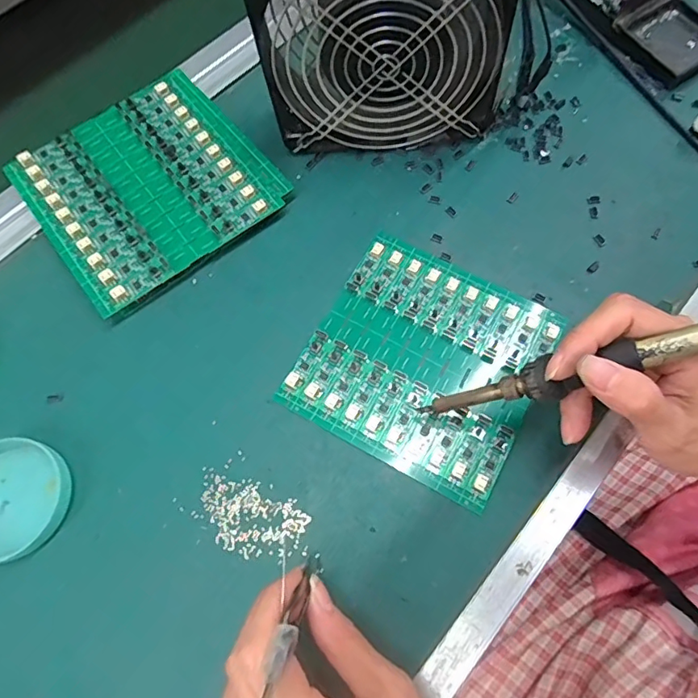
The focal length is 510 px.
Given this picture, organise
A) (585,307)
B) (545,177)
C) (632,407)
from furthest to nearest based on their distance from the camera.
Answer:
(545,177), (585,307), (632,407)

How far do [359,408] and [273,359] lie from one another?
6.4 cm

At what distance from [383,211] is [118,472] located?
0.23 m

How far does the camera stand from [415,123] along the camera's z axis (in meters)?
0.35

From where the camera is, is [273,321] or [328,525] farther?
[273,321]

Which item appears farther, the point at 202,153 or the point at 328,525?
the point at 202,153

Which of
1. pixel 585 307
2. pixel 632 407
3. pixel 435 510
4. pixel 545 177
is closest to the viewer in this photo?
pixel 632 407

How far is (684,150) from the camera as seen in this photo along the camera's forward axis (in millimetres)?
357

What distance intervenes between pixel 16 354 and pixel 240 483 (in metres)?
0.17

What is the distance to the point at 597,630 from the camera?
373mm

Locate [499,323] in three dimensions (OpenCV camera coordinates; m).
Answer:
(0.097, -0.016, 0.322)

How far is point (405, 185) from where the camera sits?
0.36 metres

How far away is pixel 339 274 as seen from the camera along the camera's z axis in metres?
0.34

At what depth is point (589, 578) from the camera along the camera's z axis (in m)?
0.40

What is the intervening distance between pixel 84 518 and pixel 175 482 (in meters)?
0.05

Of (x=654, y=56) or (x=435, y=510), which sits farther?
(x=654, y=56)

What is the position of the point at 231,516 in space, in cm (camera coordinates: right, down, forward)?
(-6.4, 9.3, 29.9)

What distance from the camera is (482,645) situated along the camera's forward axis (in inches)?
10.44

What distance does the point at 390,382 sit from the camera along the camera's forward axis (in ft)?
1.04

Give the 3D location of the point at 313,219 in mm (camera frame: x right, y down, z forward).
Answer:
(-24, -91, 358)

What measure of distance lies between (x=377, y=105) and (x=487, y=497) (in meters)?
0.26

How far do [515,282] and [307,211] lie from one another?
15.2cm

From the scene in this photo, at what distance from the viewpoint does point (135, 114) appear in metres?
0.38
